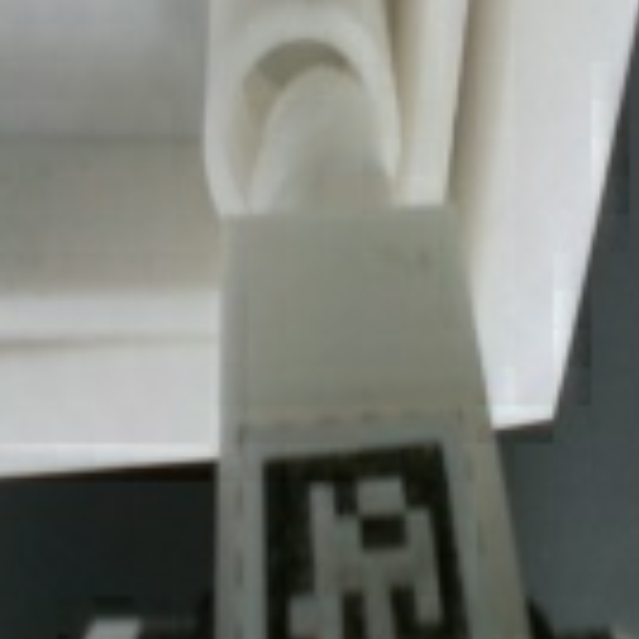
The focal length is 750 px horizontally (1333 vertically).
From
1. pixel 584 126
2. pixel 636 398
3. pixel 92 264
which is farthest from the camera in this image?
pixel 636 398

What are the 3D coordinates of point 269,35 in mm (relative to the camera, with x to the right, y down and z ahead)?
(-8, -26, 122)

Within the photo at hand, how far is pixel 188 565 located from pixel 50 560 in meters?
0.04

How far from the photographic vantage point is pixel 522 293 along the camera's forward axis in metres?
0.14

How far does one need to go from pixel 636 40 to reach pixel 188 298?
9.7 cm

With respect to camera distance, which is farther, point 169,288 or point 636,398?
point 636,398

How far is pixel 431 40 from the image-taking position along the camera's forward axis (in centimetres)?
12.2

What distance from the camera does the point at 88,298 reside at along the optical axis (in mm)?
145

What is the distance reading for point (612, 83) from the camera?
123 millimetres

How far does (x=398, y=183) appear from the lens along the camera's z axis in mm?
138

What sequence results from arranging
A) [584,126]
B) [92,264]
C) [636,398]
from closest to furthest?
[584,126], [92,264], [636,398]

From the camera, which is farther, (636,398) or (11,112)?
(636,398)

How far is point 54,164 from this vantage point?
157 millimetres

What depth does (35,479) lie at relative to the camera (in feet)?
0.67

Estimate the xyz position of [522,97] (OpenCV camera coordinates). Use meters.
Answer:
(0.034, -0.021, 0.124)

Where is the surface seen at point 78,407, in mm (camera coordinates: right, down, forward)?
(-49, 10, 155)

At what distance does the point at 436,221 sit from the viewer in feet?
0.30

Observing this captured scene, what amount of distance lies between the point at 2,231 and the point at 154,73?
35mm

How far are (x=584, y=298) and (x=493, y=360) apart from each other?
49mm

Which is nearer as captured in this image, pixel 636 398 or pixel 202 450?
pixel 202 450

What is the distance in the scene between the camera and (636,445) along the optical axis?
0.694 ft

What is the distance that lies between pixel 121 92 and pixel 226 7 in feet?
0.12

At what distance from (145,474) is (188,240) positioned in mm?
69
